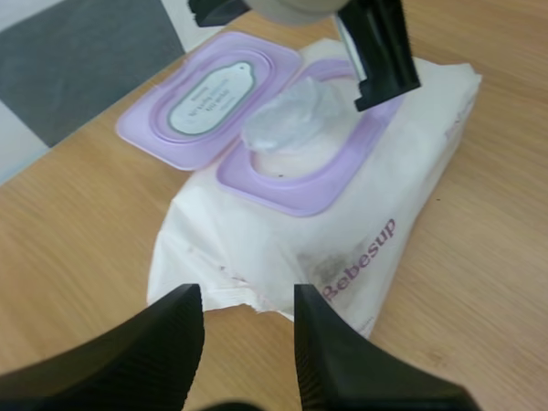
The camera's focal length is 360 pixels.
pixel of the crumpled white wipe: (294,123)
